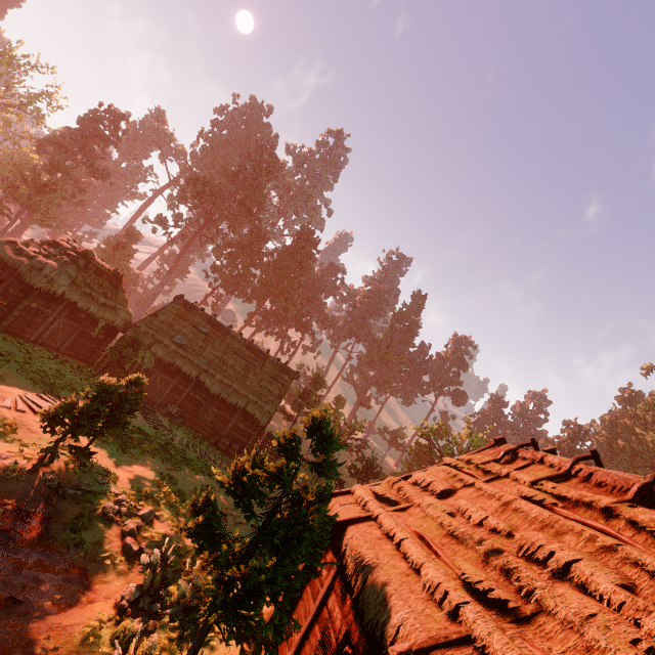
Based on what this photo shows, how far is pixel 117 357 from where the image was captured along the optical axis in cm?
2181

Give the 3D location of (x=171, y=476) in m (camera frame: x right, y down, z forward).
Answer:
(-7.10, 6.77, 14.90)

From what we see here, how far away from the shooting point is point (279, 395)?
2675cm

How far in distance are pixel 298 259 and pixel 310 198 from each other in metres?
17.1

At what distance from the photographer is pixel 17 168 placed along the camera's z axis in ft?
133

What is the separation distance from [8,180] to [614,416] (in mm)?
98571

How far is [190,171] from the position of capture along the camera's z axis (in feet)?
203

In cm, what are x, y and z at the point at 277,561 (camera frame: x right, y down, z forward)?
(-91, 429, 601)

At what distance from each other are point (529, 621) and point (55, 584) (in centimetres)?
1059

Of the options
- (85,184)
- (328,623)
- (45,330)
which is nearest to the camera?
(328,623)

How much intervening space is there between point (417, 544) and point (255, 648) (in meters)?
3.71

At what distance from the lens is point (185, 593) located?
8.29 m

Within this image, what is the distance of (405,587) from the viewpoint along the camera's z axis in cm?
541

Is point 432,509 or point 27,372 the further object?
point 27,372

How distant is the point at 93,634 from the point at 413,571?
715 cm

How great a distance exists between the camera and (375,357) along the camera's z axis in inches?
2429

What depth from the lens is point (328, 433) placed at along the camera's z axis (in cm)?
738

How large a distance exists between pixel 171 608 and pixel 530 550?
8.52 metres

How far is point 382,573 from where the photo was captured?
19.3ft

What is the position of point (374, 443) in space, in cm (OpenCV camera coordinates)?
(1013, 2527, 7125)

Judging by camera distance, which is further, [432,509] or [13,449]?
[13,449]

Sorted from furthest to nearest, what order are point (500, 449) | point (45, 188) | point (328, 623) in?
point (45, 188), point (500, 449), point (328, 623)
